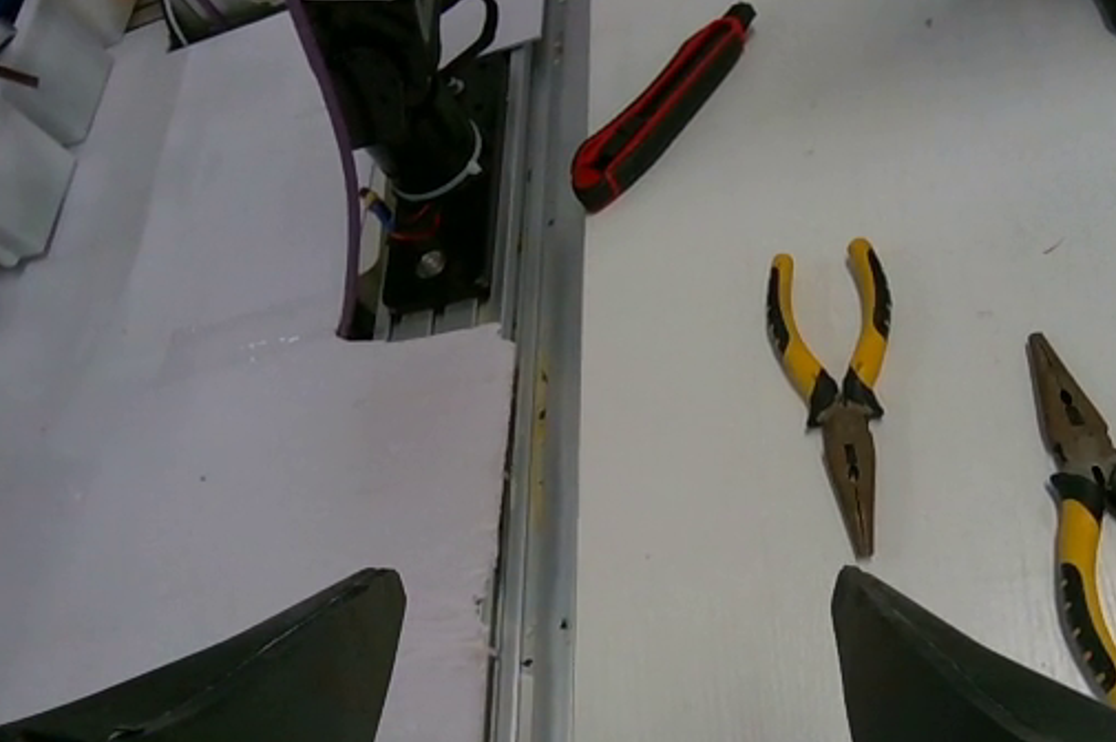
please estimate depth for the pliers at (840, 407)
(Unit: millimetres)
The camera is 392 millimetres from the pliers at (840, 407).
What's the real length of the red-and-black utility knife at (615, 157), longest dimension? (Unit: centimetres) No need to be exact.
It comes to about 15 centimetres.
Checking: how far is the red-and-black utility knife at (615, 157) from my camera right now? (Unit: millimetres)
I'd say 498 millimetres.
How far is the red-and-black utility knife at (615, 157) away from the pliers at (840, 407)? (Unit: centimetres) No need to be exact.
Best guess: 22 centimetres.
